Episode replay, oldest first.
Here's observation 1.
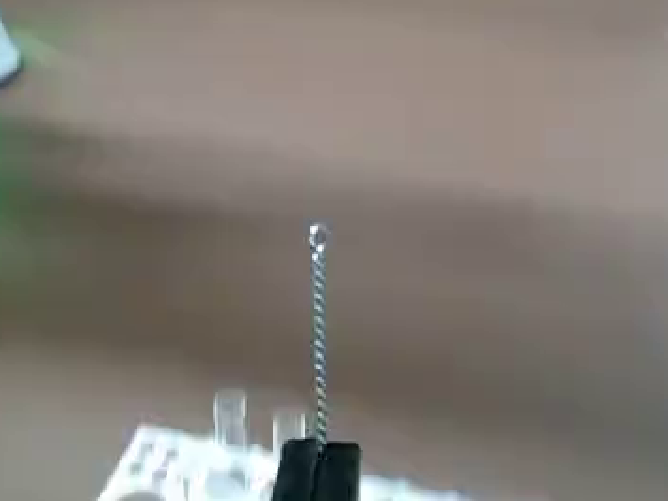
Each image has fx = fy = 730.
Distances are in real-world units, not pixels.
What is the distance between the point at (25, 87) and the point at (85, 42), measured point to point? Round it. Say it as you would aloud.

five inches

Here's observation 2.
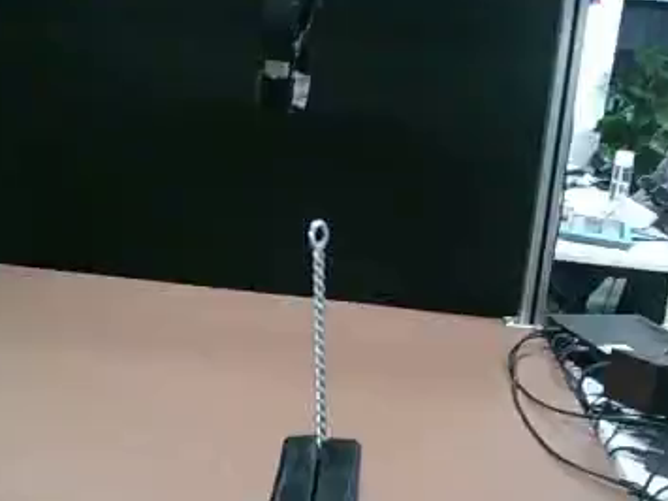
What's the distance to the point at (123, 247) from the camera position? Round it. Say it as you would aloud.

fifty-six inches

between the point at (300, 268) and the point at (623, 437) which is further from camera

the point at (300, 268)

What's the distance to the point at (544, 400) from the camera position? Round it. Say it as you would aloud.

forty-one inches

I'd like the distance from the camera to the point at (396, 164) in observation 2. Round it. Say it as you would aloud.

fifty-two inches

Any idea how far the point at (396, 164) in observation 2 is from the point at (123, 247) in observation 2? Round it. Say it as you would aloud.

twenty-two inches

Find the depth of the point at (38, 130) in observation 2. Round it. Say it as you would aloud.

fifty-five inches

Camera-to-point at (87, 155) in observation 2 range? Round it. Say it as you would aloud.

fifty-five inches

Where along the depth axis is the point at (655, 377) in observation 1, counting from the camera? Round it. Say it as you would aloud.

twenty-one inches

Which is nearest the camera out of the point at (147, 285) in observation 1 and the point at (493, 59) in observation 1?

the point at (147, 285) in observation 1

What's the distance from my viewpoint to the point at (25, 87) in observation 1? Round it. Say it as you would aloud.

thirty-six inches

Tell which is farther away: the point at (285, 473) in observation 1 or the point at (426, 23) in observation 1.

the point at (426, 23) in observation 1

